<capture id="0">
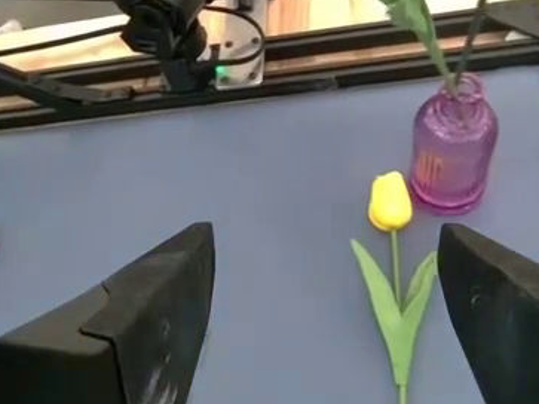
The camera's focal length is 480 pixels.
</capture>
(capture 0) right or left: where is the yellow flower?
right
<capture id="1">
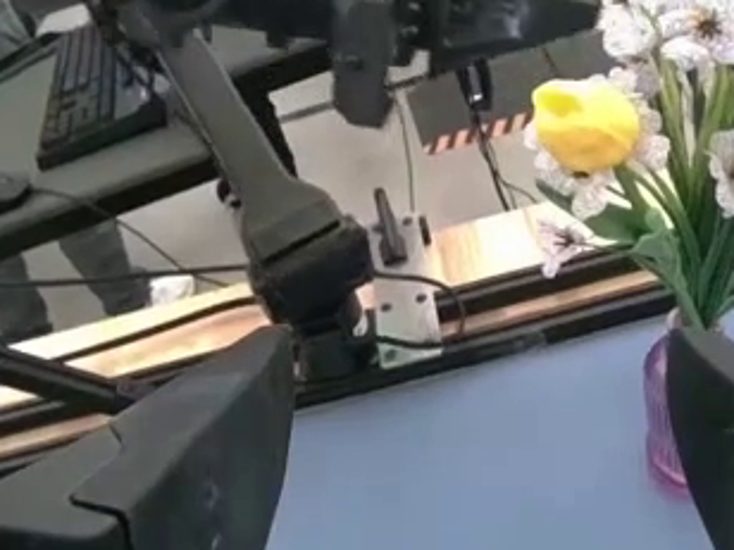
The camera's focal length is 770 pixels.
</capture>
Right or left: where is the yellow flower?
right
